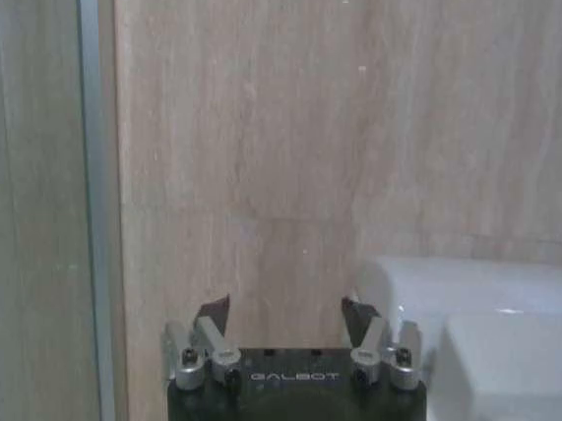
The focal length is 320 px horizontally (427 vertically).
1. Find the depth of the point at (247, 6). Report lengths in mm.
Looks like 451 mm.
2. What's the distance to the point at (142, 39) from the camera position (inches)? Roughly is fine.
I'd say 18 in.
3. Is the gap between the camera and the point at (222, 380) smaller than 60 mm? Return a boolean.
False
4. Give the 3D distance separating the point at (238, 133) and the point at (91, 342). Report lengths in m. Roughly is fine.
Roughly 0.33 m in a straight line.
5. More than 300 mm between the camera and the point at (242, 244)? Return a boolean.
True
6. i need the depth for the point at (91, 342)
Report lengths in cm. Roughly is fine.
48 cm, roughly.
